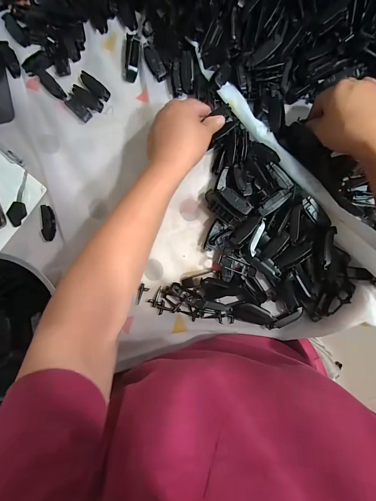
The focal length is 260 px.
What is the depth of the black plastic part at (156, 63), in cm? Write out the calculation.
Edges: (144, 45), (164, 80)
Real size parallel to the image plane ~ 5.8 cm
Size in the image = sqrt((164 - 144)**2 + (80 - 45)**2) = 40 px
Distance = focal length * real size / size in the image = 260 * 5.8 / 40 = 37.7 cm
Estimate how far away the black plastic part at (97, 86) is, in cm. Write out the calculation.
Edges: (80, 75), (109, 99)
Real size parallel to the image plane ~ 5.7 cm
Size in the image = sqrt((109 - 80)**2 + (99 - 75)**2) = 38 px
Distance = focal length * real size / size in the image = 260 * 5.7 / 38 = 39.0 cm
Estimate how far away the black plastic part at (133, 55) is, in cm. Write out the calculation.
Edges: (134, 34), (131, 83)
Real size parallel to the image plane ~ 7.2 cm
Size in the image = sqrt((134 - 131)**2 + (83 - 34)**2) = 49 px
Distance = focal length * real size / size in the image = 260 * 7.2 / 49 = 38.2 cm
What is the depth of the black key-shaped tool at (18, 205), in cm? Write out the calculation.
Edges: (27, 173), (8, 218)
Real size parallel to the image plane ~ 7.4 cm
Size in the image = sqrt((27 - 8)**2 + (218 - 173)**2) = 49 px
Distance = focal length * real size / size in the image = 260 * 7.4 / 49 = 39.3 cm
